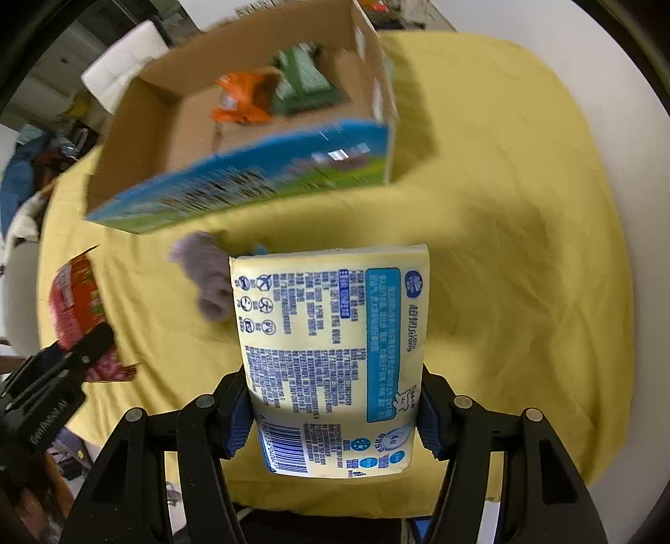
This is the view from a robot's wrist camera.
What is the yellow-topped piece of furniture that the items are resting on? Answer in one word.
Table
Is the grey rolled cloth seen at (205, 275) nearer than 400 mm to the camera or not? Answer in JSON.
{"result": true}
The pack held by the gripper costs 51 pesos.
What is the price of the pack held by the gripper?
51 pesos
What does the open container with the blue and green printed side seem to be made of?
Cardboard
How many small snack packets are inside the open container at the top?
Two
